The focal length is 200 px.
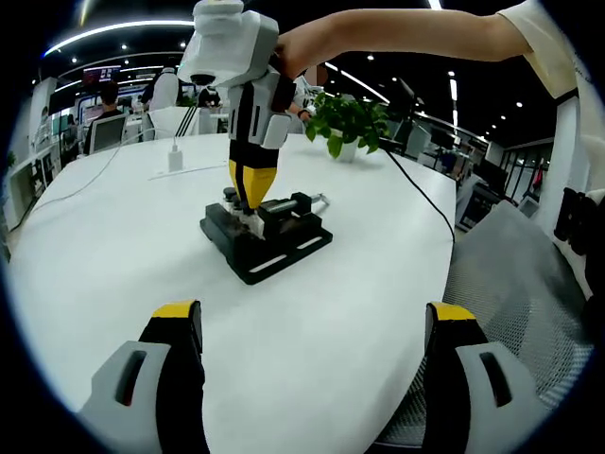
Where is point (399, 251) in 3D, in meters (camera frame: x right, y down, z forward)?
(0.146, 0.050, 0.301)

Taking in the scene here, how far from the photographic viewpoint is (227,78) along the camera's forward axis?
4.73 inches

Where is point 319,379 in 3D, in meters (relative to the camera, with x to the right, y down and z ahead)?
(0.007, 0.124, 0.119)

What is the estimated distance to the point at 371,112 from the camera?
69.3cm

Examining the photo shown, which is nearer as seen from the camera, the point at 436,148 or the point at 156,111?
the point at 156,111

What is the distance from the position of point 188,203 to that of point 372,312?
0.324m

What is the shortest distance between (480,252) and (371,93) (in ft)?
19.260

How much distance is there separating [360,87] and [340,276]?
5.972 m

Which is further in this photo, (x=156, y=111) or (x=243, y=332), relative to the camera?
(x=156, y=111)

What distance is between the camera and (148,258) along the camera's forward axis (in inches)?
7.01

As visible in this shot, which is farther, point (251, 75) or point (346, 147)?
point (346, 147)

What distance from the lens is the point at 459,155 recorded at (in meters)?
3.724

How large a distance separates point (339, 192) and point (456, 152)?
16.784 ft

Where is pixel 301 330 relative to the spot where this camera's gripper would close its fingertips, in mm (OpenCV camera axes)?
(-11, 39, 43)

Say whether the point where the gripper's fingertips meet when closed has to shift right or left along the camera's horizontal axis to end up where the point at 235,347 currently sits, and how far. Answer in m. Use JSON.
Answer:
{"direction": "left", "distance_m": 0.063}

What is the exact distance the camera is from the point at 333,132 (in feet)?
2.394

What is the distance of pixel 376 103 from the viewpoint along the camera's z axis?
2.324ft

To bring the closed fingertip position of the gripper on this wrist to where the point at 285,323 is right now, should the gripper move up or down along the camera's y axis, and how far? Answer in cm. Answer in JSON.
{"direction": "down", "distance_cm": 3.4}

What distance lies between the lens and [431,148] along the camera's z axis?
408.6 centimetres

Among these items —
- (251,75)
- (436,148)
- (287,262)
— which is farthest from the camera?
(436,148)

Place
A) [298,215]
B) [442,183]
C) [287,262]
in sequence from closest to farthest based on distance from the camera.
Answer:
[287,262], [298,215], [442,183]

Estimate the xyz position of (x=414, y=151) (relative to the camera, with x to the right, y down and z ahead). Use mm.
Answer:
(2837, -1871, 4684)

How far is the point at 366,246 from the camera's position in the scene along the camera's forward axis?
0.969 feet

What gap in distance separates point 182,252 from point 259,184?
132 mm

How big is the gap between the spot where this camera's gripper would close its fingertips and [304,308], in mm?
71

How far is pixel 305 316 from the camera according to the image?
173 mm

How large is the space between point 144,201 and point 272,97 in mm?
316
